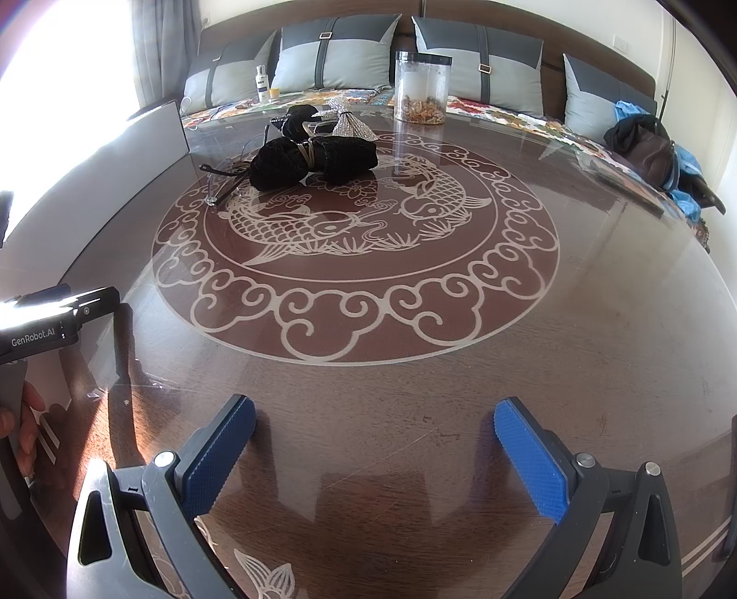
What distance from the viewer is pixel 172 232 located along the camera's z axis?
195mm

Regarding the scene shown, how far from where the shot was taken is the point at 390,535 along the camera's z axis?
0.272 ft

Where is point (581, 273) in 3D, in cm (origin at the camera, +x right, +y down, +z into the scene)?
(15.2, -3.0, 16.5)

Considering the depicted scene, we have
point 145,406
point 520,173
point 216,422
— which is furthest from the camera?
point 520,173

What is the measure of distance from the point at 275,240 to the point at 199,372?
100mm

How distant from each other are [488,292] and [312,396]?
10.9 cm

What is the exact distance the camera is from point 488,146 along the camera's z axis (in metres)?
0.306

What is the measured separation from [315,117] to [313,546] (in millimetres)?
336

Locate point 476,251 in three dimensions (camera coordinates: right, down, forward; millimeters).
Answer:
(67, -41, 173)

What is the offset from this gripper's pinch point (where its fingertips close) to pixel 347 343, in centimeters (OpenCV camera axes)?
(-1.3, -2.3, 0.4)

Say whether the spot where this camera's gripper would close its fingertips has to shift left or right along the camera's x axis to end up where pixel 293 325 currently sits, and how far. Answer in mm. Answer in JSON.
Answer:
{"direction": "left", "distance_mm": 41}

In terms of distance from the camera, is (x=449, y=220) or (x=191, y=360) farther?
(x=449, y=220)

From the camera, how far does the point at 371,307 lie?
146 mm

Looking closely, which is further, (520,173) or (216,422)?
(520,173)

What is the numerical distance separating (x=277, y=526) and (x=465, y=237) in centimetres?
19.4

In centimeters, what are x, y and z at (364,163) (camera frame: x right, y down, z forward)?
(-0.8, -12.7, 21.5)

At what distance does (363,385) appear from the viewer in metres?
0.120

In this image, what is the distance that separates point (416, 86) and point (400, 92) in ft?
0.093

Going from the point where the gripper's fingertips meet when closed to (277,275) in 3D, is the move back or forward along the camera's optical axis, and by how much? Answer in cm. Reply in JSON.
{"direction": "forward", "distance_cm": 3.1}

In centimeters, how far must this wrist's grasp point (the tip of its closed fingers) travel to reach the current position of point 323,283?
6.7

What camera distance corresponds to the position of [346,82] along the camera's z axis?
0.879 meters

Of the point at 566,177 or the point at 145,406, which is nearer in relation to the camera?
the point at 145,406

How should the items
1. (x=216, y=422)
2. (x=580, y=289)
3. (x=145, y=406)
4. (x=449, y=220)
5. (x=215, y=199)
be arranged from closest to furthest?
(x=216, y=422)
(x=145, y=406)
(x=580, y=289)
(x=449, y=220)
(x=215, y=199)

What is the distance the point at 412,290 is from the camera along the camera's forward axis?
153mm

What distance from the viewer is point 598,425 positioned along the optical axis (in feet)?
0.336

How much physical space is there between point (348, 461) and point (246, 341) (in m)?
0.077

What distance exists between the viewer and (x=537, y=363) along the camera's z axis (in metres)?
0.125
